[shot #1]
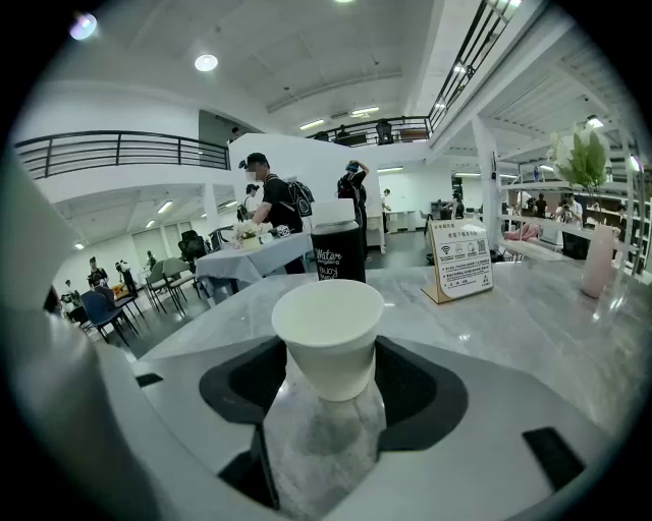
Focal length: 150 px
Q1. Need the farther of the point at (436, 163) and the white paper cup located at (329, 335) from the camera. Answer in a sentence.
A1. Depth comparison of the point at (436, 163) and the white paper cup located at (329, 335): the farther is the point at (436, 163).

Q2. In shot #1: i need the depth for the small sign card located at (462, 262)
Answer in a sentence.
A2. The camera is separated from the small sign card located at (462, 262) by 7.4 inches.

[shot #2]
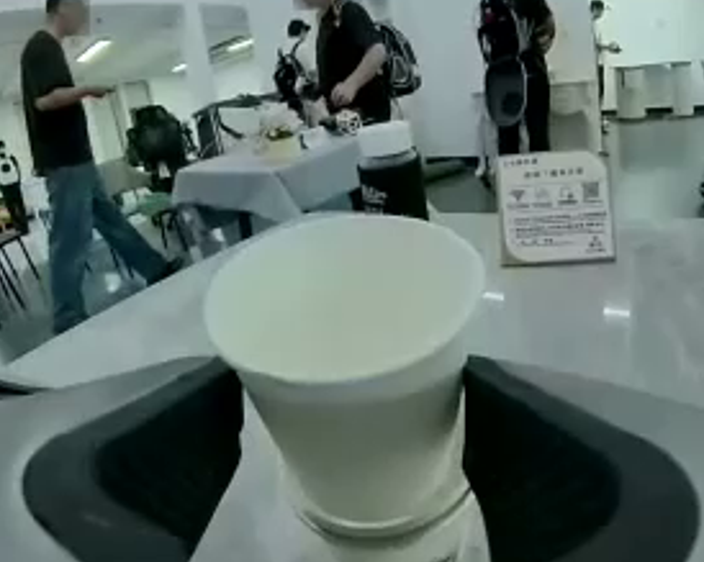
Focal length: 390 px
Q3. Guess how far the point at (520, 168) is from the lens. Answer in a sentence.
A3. In this image, the depth of the point at (520, 168) is roughly 14.9 inches.

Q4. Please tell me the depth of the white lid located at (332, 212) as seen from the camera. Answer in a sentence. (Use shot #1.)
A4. The distance between the lens and the white lid located at (332, 212) is 8.7 inches.

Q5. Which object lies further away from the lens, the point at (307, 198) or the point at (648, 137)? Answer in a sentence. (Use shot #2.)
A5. Of the two, the point at (307, 198) and the point at (648, 137), the farther is the point at (648, 137).

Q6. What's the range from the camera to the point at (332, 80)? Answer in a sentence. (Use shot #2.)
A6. The range from the camera to the point at (332, 80) is 63.3 inches.

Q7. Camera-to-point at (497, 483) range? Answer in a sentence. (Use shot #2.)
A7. Looking through the camera, the point at (497, 483) is about 3.4 inches away.

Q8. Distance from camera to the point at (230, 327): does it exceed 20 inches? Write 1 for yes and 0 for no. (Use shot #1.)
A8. 0

